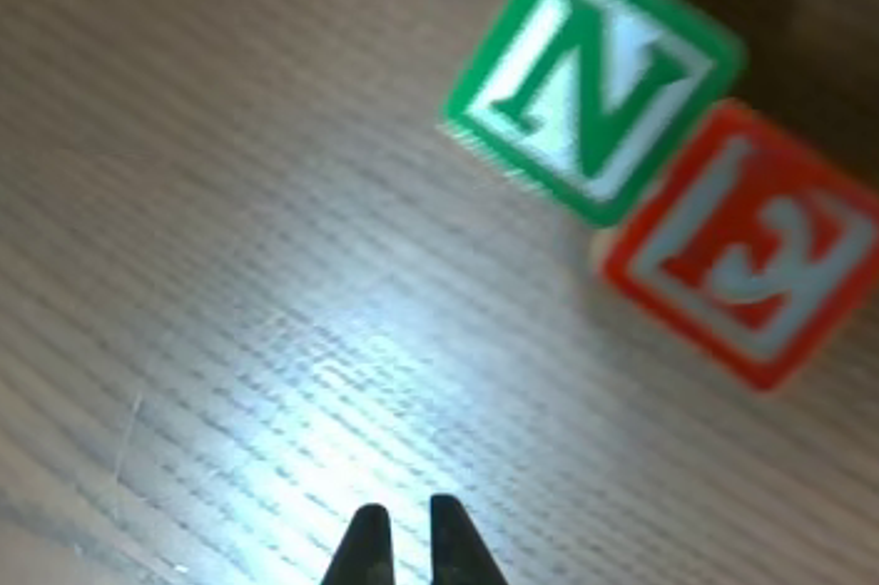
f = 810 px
Question: Determine if the red-faced cube near (760, 245) sits right or left of the green cube near (596, 78) in the picture.
Answer: right

Question: Considering only the image's vertical axis, to reach the red-faced cube near (760, 245), which way does the green cube near (596, 78) need to move?
Answer: down

Question: Does the red-faced cube near (760, 245) have a width above 0.01 metres?
Answer: Yes.

